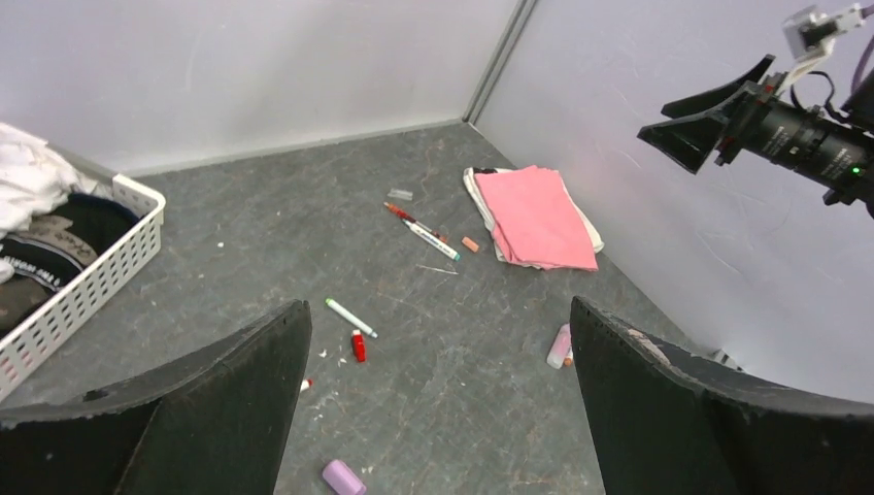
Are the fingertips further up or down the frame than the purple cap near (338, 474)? Up.
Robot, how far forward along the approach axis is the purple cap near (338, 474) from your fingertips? ~0.027 m.
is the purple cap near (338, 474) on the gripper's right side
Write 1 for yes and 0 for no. 0
